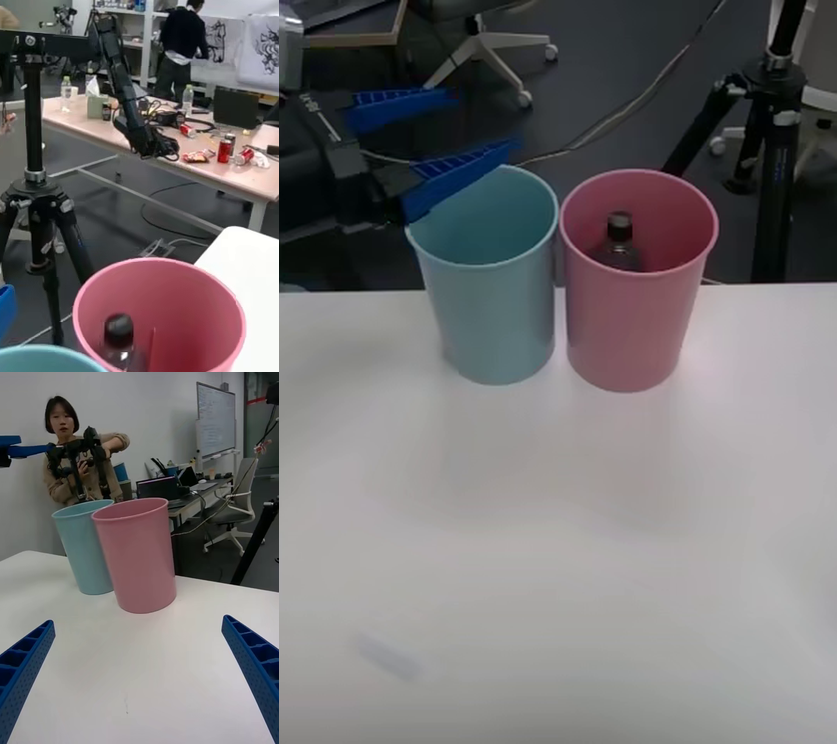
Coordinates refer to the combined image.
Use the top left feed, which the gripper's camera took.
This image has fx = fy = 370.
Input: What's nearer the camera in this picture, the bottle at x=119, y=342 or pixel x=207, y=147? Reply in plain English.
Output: Measured from the camera, the closer of the bottle at x=119, y=342 and pixel x=207, y=147 is the bottle at x=119, y=342.
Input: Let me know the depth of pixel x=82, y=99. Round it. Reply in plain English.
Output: From the lens, pixel x=82, y=99 is about 9 ft away.
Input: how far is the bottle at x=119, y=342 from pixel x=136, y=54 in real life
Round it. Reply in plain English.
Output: The straight-line distance between pixel x=136, y=54 and the bottle at x=119, y=342 is 25 ft.
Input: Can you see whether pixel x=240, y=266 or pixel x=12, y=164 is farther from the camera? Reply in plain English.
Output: Seen from the camera, of pixel x=240, y=266 and pixel x=12, y=164 the further one is pixel x=12, y=164.
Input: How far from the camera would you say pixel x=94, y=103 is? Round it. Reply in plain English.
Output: The distance from the camera to pixel x=94, y=103 is 7 ft.
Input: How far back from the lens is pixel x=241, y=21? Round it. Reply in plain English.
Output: The estimated depth of pixel x=241, y=21 from the camera is 18 ft.
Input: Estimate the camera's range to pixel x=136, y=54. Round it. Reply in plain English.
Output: Seen from the camera, pixel x=136, y=54 lies at a depth of 25 ft.
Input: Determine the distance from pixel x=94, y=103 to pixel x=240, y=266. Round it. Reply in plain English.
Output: A straight line from pixel x=94, y=103 to pixel x=240, y=266 would be 5 ft long.
